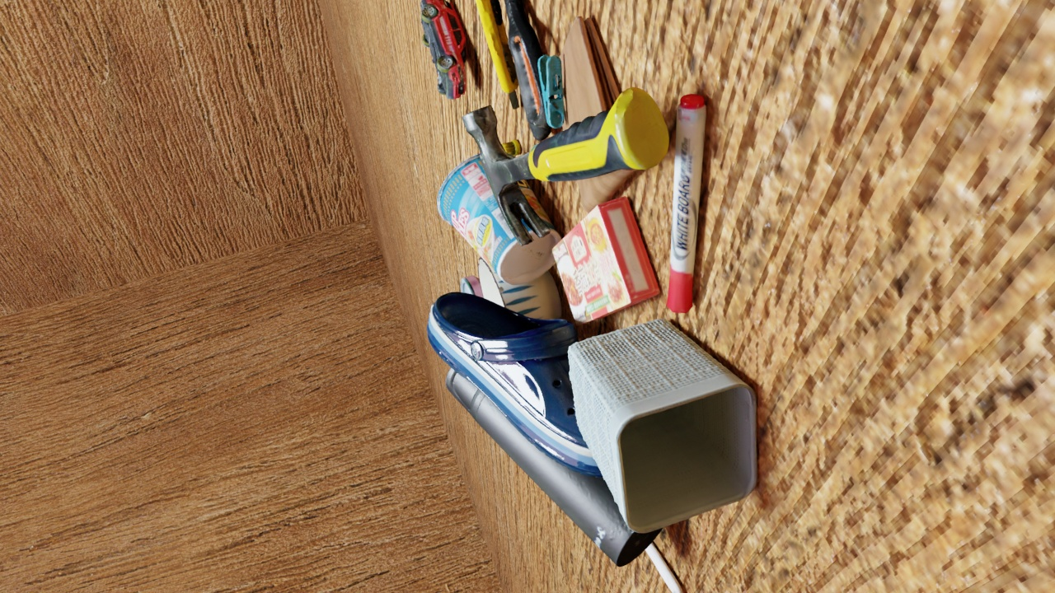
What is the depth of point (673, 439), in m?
0.46
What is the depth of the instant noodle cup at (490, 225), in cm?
74.6
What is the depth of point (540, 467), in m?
0.68
